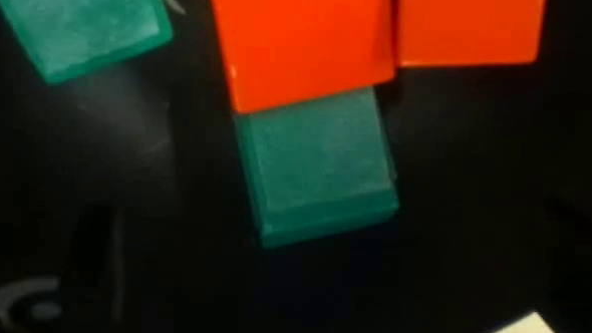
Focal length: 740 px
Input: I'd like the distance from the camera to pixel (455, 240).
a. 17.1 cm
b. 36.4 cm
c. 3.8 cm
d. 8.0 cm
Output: a
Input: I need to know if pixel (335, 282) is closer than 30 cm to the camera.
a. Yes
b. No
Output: a
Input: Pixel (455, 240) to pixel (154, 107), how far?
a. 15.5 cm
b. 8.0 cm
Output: b
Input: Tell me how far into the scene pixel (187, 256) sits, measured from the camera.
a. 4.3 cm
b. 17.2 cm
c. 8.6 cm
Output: b
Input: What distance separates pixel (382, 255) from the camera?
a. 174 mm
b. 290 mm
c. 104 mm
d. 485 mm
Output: a
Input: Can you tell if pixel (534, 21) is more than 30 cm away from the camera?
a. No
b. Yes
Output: a
